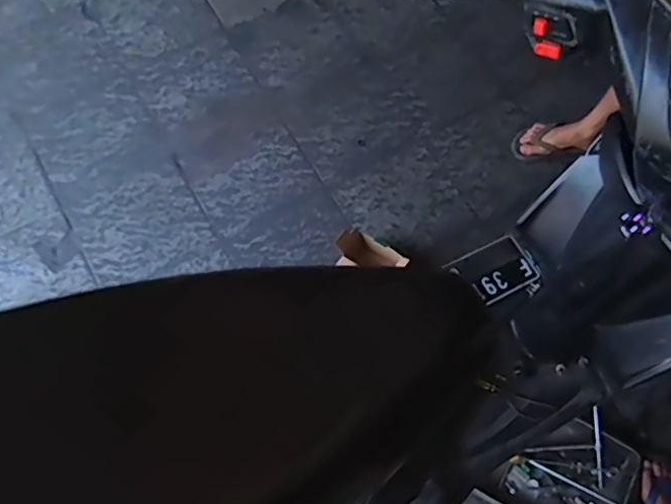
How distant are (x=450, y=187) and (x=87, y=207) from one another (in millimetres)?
905

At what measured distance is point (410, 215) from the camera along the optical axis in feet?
4.709

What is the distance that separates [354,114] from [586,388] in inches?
37.40

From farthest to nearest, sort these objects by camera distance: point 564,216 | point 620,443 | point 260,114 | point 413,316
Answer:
1. point 260,114
2. point 620,443
3. point 564,216
4. point 413,316

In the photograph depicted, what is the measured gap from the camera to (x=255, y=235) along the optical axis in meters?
1.467

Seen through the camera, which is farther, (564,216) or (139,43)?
(139,43)

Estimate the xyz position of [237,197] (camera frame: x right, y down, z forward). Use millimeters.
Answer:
(-239, -135, 1508)

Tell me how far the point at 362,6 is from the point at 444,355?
52.91 inches

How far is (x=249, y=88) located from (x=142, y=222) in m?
0.467

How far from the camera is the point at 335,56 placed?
5.386 ft

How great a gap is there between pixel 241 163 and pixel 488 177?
0.646 metres

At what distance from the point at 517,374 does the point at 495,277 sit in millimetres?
195

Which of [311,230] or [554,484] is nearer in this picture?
[554,484]

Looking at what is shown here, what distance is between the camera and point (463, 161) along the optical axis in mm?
1485

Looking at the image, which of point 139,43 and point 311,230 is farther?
point 139,43

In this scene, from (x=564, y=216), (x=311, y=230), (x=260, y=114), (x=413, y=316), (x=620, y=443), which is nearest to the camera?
(x=413, y=316)

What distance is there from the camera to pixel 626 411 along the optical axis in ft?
3.794

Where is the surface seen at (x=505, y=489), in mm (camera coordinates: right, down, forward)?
(357, 502, 1140)

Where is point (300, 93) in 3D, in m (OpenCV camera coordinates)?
(-0.086, -0.432, 1.618)

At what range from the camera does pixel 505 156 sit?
4.798 feet

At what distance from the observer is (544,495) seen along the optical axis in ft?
3.719

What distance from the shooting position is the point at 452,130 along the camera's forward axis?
1533 millimetres

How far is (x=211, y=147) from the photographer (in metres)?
1.583
